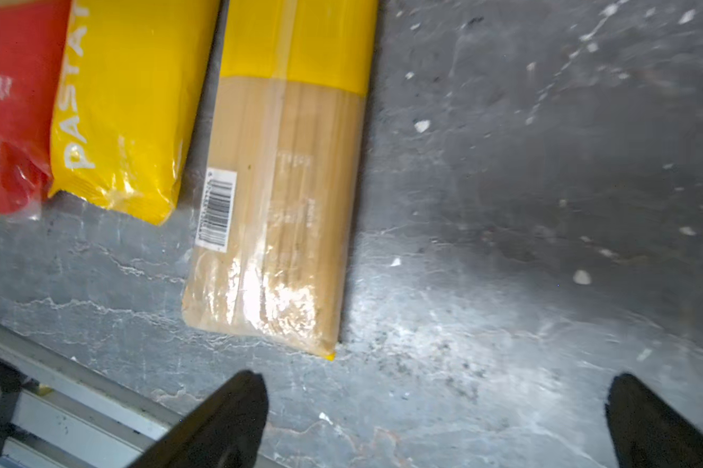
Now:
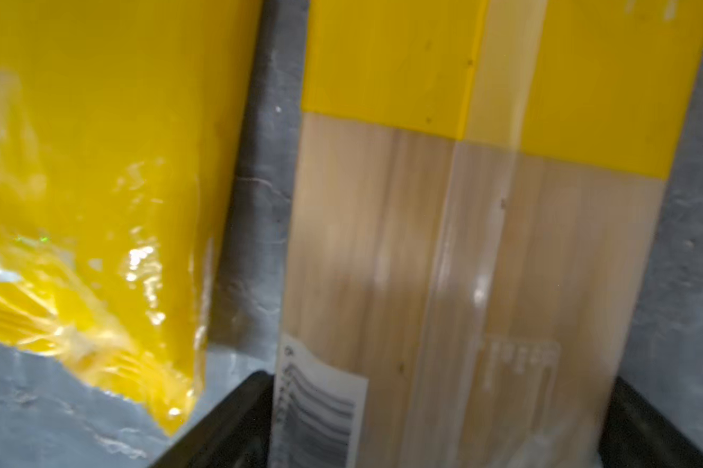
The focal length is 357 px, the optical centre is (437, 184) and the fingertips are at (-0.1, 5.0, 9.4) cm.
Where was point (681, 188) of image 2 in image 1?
[389, 107]
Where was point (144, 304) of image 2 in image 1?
[150, 160]
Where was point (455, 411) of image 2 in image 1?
[270, 182]
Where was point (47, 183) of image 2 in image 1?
[116, 110]
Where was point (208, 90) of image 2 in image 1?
[184, 71]
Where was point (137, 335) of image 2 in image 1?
[146, 179]
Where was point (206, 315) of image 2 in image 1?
[179, 175]
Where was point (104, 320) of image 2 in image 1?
[131, 175]
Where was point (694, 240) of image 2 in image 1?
[398, 130]
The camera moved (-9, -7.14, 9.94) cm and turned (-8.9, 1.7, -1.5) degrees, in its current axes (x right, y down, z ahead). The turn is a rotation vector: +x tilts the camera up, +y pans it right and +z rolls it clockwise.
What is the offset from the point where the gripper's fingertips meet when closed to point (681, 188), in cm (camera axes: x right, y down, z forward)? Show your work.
Same point in image 1: (389, 107)
Lens distortion: small
With the camera's turn undone = (389, 107) rotated by (8.9, -1.7, 1.5) degrees = (378, 44)
Parallax in x = 378 - 681 = -303 px
Pixels from centre = 378 - 437 = -59 px
Depth = (focal length · move right - pixels from centre · move ahead) / parallax = (357 · (-9) - (-59) · 9.94) / (-303) = (-3213 - (-586.46)) / (-303) = -2626.54 / (-303) = 8.7 cm
Right of the camera = (x - centre x) · depth / focal length = (681 - 437) · 8.7 / 357 = 5.9 cm
Down from the camera = (y - centre y) · depth / focal length = (188 - 184) · 8.7 / 357 = 0.1 cm
Offset = (right, down, depth) - fingertips = (5.9, 0.1, 8.7) - (-0.1, 5.0, 9.4) = (6.0, -4.9, -0.7) cm
If I closed now, would that point be between the fingertips? no
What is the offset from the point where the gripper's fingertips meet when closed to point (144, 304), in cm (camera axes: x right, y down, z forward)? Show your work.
Same point in image 1: (150, 160)
Lens distortion: small
With the camera's turn undone = (150, 160) rotated by (8.9, -1.7, 1.5) degrees = (126, 94)
Parallax in y = 94 - 304 = -210 px
Pixels from centre = 94 - 184 = -90 px
Depth = (focal length · move down - pixels from centre · move ahead) / parallax = (357 · (-7.14) - (-90) · 9.94) / (-210) = (-2548.98 - (-894.6)) / (-210) = -1654.38 / (-210) = 7.9 cm
Right of the camera ≈ -6.5 cm
Down from the camera ≈ 2.5 cm
Offset = (right, down, depth) - fingertips = (-6.5, 2.5, 7.9) - (-0.1, 5.0, 9.4) = (-6.4, -2.5, -1.5) cm
If I closed now, would that point be between the fingertips? no
